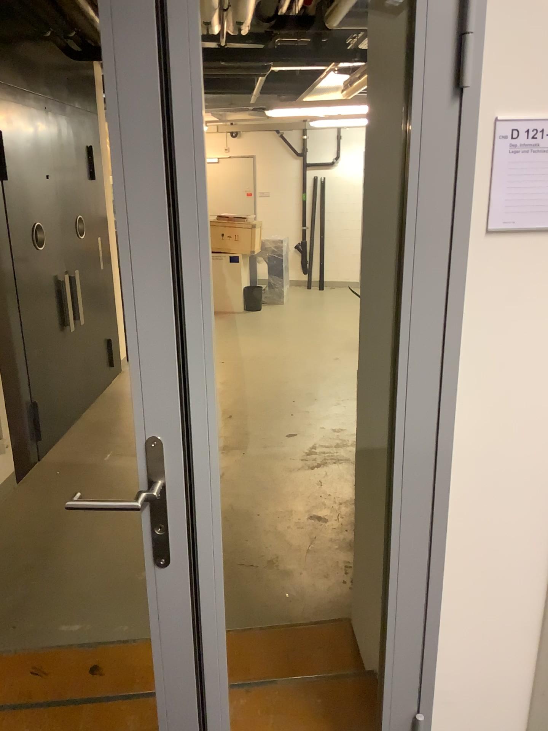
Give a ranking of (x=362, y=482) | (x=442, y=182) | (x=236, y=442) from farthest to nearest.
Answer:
1. (x=236, y=442)
2. (x=362, y=482)
3. (x=442, y=182)

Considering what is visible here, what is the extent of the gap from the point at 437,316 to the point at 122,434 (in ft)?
9.00

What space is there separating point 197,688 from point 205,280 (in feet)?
2.91

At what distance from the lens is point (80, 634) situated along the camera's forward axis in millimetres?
2621

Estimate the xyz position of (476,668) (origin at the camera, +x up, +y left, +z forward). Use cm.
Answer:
(-80, -52, 156)

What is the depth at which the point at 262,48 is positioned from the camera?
9.99 ft

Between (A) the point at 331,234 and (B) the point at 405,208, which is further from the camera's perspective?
(A) the point at 331,234

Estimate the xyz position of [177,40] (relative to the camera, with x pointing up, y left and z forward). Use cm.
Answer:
(57, 17, 109)

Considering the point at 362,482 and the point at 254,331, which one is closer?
the point at 362,482

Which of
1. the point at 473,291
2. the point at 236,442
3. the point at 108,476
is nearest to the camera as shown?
the point at 473,291

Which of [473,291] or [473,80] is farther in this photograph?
[473,291]

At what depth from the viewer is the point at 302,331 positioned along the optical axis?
3498 mm

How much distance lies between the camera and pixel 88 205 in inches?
126

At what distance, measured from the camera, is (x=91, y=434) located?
363cm

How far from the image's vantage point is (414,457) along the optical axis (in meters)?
1.36

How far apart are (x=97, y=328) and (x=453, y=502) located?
101 inches

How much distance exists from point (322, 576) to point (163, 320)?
2.29m

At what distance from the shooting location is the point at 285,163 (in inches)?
128

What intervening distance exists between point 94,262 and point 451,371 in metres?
2.52

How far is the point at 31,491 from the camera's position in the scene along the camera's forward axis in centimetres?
390

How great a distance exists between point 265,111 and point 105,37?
92.5 inches

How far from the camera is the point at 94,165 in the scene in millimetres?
3141

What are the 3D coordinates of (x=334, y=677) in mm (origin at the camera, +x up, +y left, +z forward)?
(-1118, -214, 2125)
